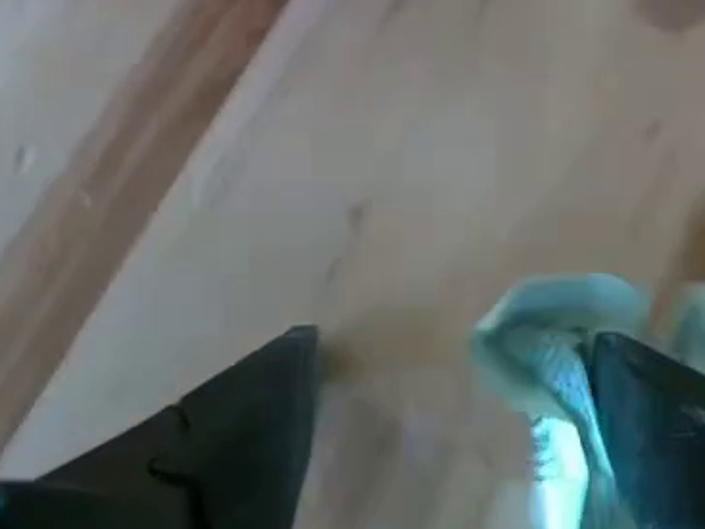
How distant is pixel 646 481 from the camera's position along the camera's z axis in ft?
0.292

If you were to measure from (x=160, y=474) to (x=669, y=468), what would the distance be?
2.60 inches

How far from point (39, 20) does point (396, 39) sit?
64 millimetres

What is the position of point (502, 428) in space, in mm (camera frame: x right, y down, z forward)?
(28, 30, 114)

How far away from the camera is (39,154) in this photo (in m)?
0.112

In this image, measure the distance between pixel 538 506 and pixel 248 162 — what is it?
0.272 ft

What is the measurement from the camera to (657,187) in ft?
0.394

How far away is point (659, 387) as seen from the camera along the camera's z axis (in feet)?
0.276

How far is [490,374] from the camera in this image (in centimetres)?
11.3

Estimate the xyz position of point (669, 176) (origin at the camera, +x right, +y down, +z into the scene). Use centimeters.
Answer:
(6.4, -1.8, 12.0)

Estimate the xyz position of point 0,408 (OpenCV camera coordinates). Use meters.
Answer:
(-0.058, 0.024, 0.108)

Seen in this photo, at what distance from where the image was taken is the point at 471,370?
114 millimetres

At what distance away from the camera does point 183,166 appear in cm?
11.3

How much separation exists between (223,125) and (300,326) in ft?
0.127

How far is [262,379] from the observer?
87 mm

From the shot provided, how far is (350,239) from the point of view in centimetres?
11.5

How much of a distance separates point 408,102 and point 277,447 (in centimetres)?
6.7
